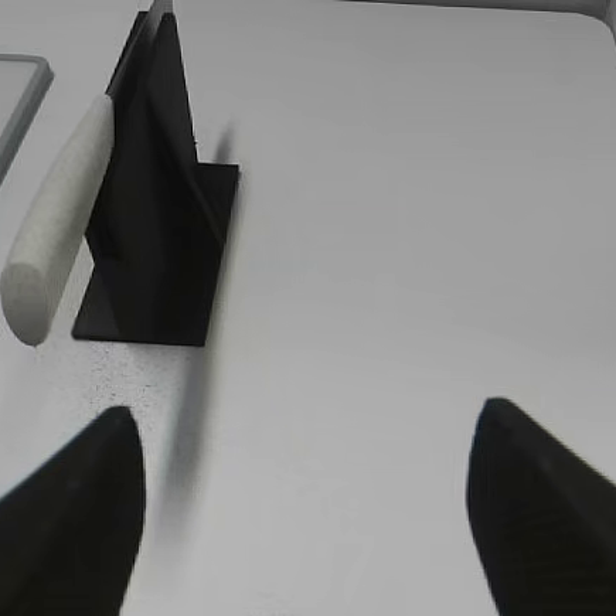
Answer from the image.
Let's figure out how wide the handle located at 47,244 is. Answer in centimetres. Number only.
2.3
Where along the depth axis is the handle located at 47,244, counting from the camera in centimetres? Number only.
26.2
